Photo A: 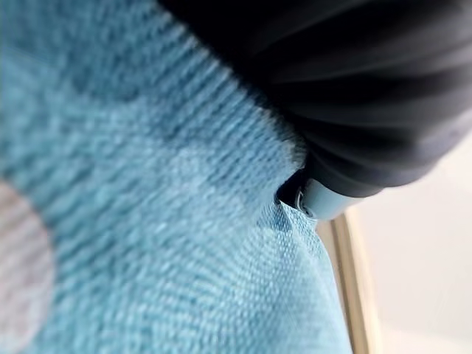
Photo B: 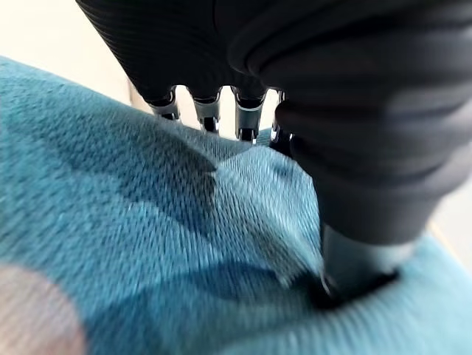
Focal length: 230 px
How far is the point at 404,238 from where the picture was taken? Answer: Approx. 7.1 cm.
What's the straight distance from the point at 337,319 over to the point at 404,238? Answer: Approx. 3.2 cm.
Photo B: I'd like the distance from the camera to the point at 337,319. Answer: Approx. 6.9 cm.
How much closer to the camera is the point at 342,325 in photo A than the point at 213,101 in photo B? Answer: 4.3 cm.
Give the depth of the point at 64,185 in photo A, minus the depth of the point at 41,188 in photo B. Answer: -4.9 cm.
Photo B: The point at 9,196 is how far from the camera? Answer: Approx. 9.2 cm.
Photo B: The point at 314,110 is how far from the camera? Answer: Approx. 6.4 cm.
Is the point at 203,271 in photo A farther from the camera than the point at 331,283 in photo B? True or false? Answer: False.
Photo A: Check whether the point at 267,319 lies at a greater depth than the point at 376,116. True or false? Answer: True.
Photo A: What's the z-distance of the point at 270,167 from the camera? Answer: Approx. 8.3 cm.
